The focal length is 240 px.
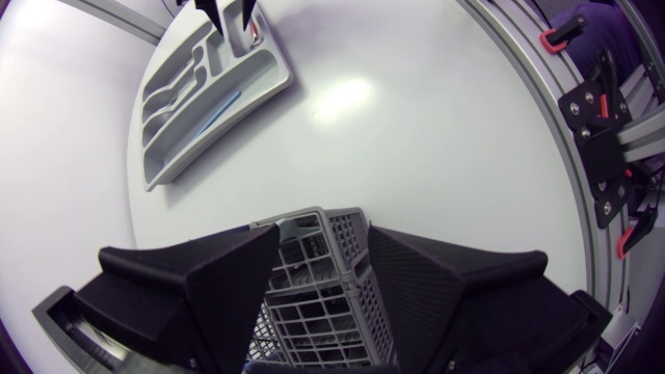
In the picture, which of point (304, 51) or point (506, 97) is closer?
point (506, 97)

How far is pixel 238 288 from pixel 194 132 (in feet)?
1.337

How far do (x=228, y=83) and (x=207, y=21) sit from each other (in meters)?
0.196

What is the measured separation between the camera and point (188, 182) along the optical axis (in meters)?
0.393

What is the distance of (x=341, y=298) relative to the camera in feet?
0.481

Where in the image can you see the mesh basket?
(323, 281)

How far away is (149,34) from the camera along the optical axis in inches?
21.43

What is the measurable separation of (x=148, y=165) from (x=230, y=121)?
0.247m

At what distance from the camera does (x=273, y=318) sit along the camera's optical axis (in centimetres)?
15.8

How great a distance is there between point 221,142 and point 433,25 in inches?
14.60

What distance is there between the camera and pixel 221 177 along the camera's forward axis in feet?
1.170

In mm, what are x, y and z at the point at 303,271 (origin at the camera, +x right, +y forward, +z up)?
(-14, 161, -75)

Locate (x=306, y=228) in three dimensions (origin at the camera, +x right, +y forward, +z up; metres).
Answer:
(-0.012, 0.160, -0.041)

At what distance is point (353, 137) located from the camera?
0.916ft

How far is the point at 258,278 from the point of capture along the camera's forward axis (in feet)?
0.273

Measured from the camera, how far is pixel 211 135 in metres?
0.319

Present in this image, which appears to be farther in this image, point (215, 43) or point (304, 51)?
point (215, 43)

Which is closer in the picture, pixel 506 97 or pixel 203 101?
pixel 506 97
